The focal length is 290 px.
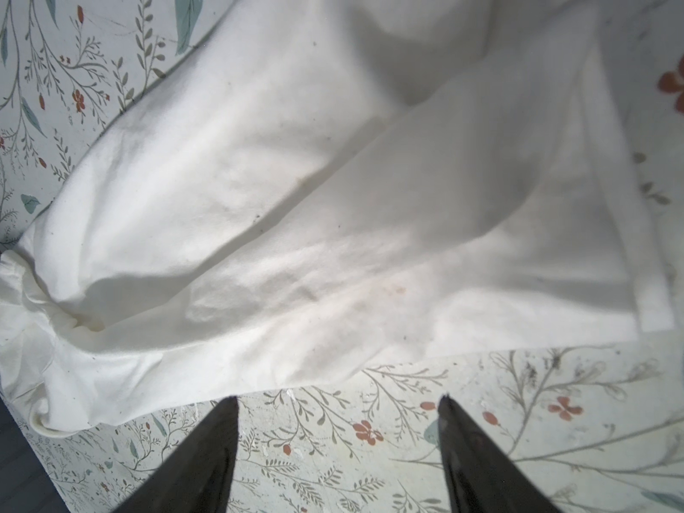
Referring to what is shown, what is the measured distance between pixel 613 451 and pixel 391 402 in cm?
10.1

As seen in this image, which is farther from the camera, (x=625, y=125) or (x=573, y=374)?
(x=573, y=374)

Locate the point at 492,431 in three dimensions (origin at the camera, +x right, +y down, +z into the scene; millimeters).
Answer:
(78, 85, 152)

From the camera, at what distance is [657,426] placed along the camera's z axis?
12.2 cm

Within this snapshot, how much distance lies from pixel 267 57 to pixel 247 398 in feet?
0.713

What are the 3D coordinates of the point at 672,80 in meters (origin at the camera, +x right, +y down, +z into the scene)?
(0.103, -0.051, 0.089)

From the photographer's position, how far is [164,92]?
0.484 ft

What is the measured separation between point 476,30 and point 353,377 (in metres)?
0.170

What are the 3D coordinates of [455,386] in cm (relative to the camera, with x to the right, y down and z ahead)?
(5.9, 6.4, 15.3)

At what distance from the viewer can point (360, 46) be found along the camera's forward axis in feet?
0.391

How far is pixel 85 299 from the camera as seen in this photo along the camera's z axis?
271mm

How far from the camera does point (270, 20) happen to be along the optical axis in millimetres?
124

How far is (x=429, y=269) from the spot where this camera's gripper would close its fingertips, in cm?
6.4

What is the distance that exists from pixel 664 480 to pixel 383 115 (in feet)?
0.622

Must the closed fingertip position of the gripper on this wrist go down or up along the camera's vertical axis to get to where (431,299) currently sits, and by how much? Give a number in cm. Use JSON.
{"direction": "up", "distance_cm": 3.1}

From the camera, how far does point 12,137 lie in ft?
0.807

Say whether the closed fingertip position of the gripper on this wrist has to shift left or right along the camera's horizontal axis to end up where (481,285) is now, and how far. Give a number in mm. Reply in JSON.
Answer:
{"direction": "right", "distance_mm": 60}

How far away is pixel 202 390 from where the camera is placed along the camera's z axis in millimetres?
226

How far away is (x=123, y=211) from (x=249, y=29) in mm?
152

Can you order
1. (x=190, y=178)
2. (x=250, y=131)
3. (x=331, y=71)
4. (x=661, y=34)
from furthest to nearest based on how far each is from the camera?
(x=190, y=178)
(x=250, y=131)
(x=331, y=71)
(x=661, y=34)

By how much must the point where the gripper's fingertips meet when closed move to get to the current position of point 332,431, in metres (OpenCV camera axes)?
(-0.004, 0.064, 0.105)

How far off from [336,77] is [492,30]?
6.2 cm

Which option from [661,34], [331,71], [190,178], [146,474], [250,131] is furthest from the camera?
[146,474]

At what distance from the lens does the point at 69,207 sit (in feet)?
0.707

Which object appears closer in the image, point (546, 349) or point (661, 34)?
point (661, 34)

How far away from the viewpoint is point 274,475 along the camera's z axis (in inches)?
9.71

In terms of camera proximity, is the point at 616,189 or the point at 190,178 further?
the point at 190,178
